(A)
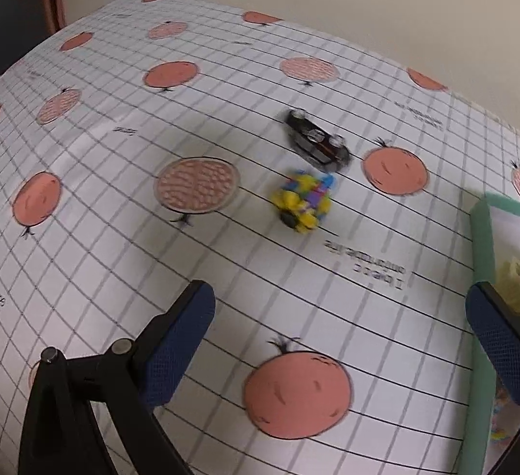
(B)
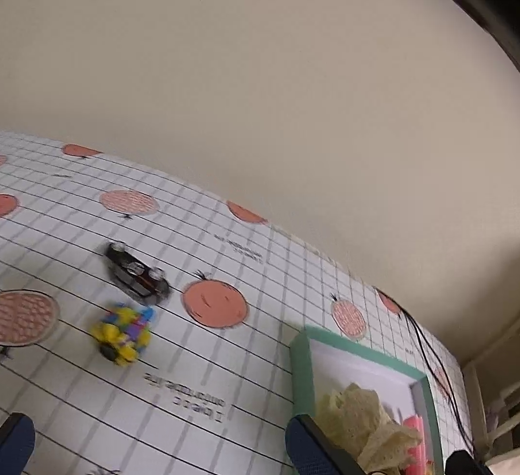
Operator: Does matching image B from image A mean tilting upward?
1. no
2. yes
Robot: 2. yes
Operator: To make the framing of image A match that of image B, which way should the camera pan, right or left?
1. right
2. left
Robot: 1. right
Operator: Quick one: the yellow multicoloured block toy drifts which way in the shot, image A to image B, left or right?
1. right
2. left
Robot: 2. left
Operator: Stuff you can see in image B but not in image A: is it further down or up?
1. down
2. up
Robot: 2. up
